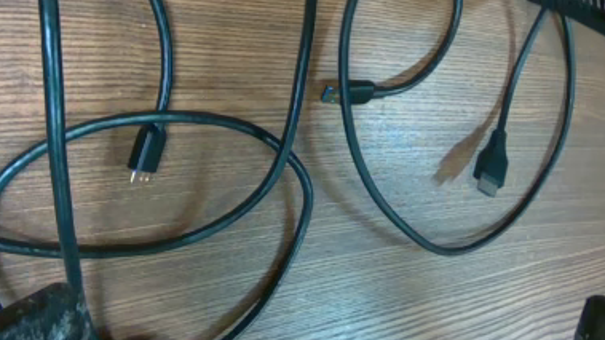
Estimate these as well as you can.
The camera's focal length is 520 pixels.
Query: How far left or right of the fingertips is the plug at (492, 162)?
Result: 0.111 metres right
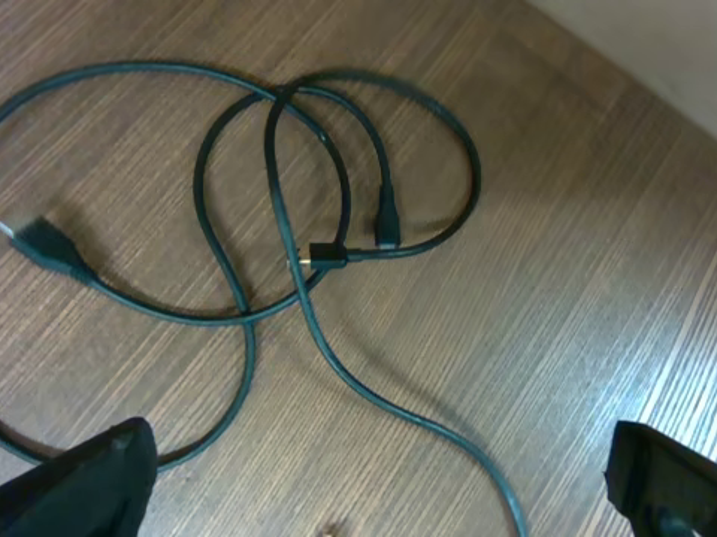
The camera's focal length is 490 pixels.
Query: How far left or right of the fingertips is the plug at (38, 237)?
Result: 0.196 metres left
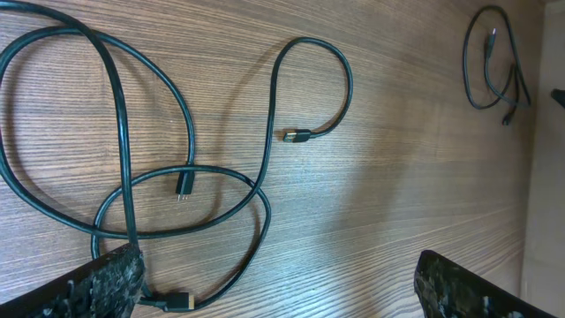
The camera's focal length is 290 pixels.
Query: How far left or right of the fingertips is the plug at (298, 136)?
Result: 0.017 metres right
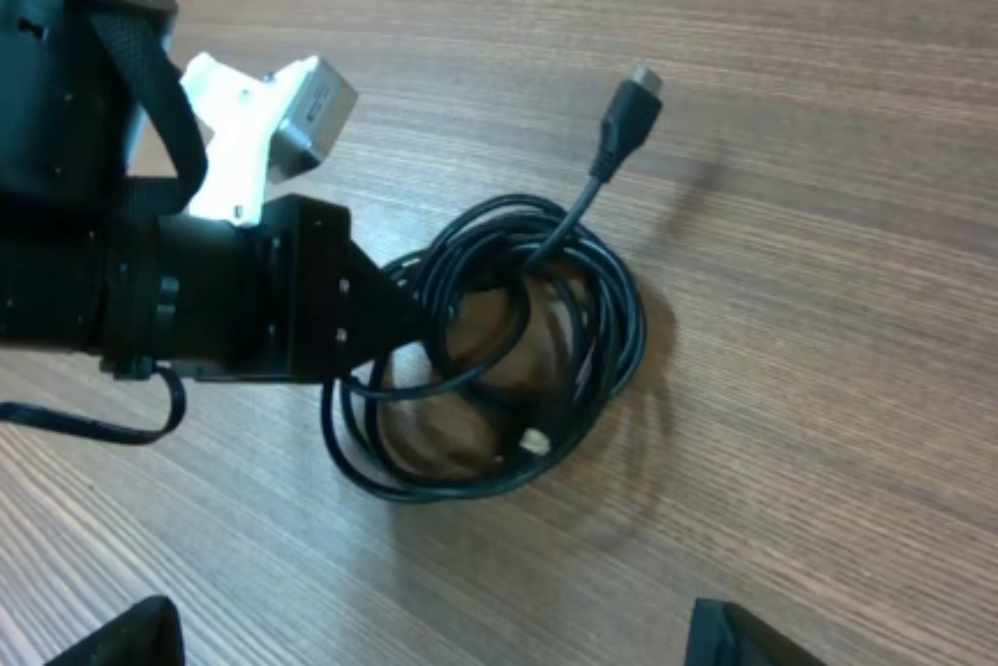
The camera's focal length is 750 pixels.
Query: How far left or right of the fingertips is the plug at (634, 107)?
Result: 0.077 metres right
